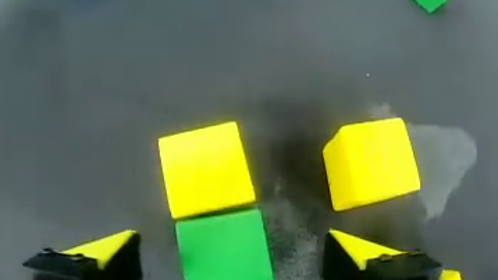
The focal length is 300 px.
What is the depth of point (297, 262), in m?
0.12
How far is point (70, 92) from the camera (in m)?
0.14
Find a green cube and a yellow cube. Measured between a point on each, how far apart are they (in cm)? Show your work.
Green cube: at (225, 259), depth ≈ 9.1 cm
Yellow cube: at (203, 161), depth ≈ 10.3 cm
Difference across the image ≈ 3.2 cm
Depth difference = 10.3 - 9.1 = 1.2 cm
Total distance = √(difference across the image² + depth difference²) = √(3.2² + 1.2²) = 3.4 cm
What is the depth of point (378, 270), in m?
0.07
